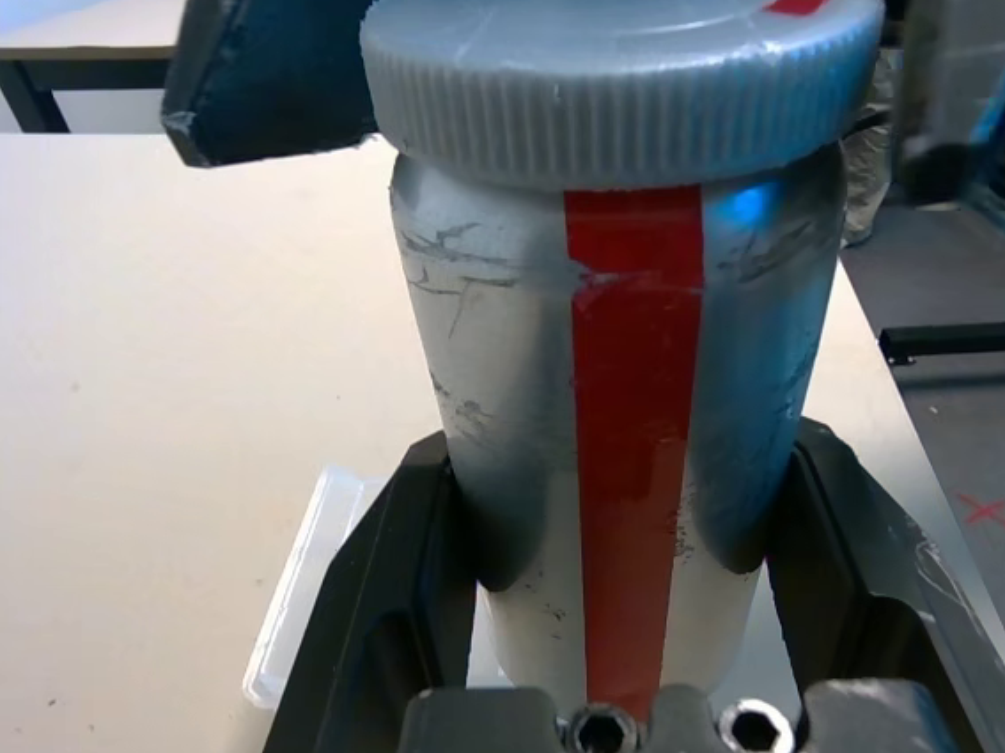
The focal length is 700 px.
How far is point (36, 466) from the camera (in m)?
0.296
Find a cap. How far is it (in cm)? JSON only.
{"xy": [624, 91], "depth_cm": 6.1}
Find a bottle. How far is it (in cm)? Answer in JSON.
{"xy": [617, 372], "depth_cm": 8.1}
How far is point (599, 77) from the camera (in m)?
0.061
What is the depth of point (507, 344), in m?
0.081
